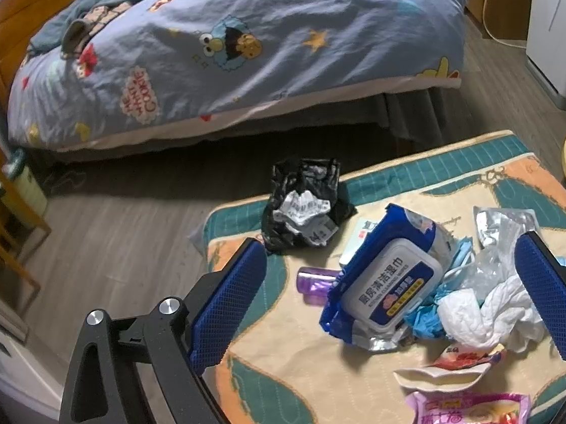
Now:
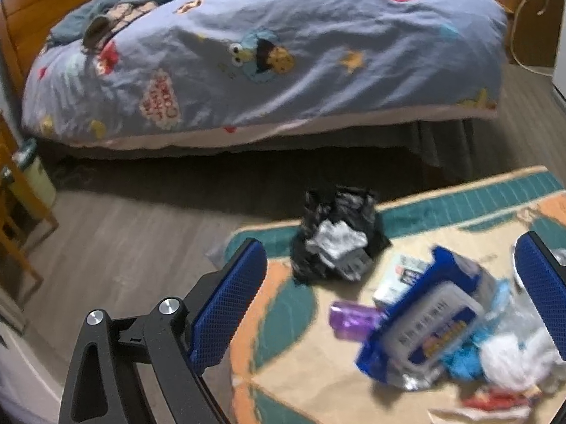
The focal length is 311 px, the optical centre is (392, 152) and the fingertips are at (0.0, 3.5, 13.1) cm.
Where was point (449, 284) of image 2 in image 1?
[403, 240]
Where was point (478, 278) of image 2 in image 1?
[431, 234]
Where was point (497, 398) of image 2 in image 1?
[462, 357]
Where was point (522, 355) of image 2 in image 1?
[483, 311]
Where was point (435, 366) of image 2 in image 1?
[399, 326]
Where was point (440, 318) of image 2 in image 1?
[397, 275]
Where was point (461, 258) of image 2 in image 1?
[414, 214]
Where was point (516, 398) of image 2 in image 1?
[480, 357]
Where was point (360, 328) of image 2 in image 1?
[326, 291]
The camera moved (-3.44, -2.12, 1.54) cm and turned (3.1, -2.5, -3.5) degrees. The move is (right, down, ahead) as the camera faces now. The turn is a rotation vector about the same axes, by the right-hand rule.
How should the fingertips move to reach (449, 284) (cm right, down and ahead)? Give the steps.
Same point in image 1: (403, 240)
Lens distortion: too large to triangulate
Estimated depth ~ 25.4 cm
Right of the camera ~ 5.0 cm
Down from the camera ~ 11.6 cm
Offset = (right, down, depth) - fingertips = (5.0, 11.6, 25.4) - (0.0, 3.5, 13.1) = (5.0, 8.1, 12.3) cm
If I closed now, would that point be between the fingertips? no
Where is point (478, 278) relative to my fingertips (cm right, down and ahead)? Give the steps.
Same point in image 1: (431, 234)
Lens distortion: too large to triangulate
Estimated depth ~ 25.9 cm
Right of the camera ~ 7.9 cm
Down from the camera ~ 11.5 cm
Offset = (right, down, depth) - fingertips = (7.9, 11.5, 25.9) - (0.0, 3.5, 13.1) = (7.9, 8.0, 12.8) cm
If I closed now, would that point be between the fingertips? no
